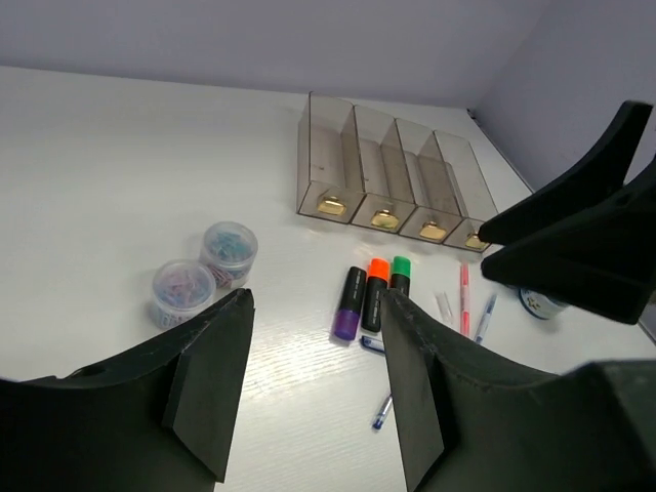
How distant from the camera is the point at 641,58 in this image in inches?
27.13

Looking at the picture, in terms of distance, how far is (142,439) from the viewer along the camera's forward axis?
0.07m

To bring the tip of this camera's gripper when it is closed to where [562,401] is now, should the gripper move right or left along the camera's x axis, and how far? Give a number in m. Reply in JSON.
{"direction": "right", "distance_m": 0.028}

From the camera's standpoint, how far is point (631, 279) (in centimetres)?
20.0

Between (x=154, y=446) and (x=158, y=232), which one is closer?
(x=154, y=446)

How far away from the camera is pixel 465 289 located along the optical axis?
58.0 centimetres

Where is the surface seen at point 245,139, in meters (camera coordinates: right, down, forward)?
(-0.131, -0.172, 0.615)

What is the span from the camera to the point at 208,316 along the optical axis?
11.0cm

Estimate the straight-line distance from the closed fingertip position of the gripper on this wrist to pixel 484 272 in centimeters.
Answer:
12.7

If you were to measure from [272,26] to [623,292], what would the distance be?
63.4 centimetres

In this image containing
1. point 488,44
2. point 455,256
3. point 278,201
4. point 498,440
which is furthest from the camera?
point 488,44

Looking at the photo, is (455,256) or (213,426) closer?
(213,426)

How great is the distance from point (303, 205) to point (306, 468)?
1.048 ft

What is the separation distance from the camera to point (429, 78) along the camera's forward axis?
2.817 feet

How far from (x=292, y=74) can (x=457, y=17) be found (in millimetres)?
338

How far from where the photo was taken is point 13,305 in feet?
1.19

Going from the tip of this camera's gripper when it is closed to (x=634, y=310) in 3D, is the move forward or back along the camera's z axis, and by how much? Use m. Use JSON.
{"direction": "forward", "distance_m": 0.054}

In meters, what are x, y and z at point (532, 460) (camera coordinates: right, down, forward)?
(0.023, 0.024, 0.045)

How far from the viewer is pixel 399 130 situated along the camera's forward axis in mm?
721

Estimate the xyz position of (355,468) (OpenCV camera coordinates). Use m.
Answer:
(0.023, 0.207, 0.381)

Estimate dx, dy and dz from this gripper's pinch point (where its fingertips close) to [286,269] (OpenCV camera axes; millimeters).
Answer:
(-49, 5, 346)

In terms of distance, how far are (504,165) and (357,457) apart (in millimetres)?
705

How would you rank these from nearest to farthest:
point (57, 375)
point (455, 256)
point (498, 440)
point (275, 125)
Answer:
point (498, 440) → point (57, 375) → point (455, 256) → point (275, 125)

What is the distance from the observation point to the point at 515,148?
913mm

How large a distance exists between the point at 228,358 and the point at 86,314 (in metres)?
0.34

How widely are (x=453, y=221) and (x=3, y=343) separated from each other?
532 mm

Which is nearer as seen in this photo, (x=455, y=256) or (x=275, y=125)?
(x=455, y=256)
